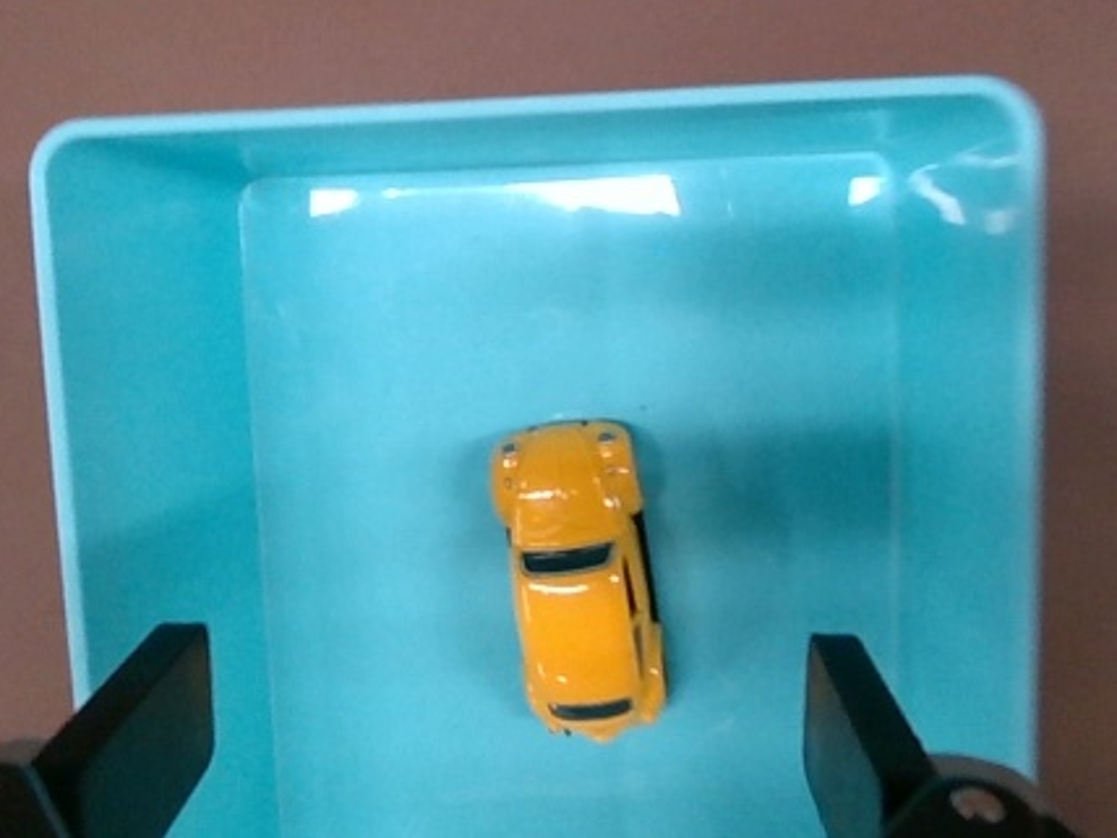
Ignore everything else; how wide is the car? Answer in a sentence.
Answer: The car is approximately 1.7 inches in width.
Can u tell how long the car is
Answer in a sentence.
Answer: Lengthwise, the car comes in at around 4.0 inches.
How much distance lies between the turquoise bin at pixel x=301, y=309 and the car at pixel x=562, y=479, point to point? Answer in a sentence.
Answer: The direct distance between the turquoise bin at pixel x=301, y=309 and the car at pixel x=562, y=479 works out to 4.3 inches.
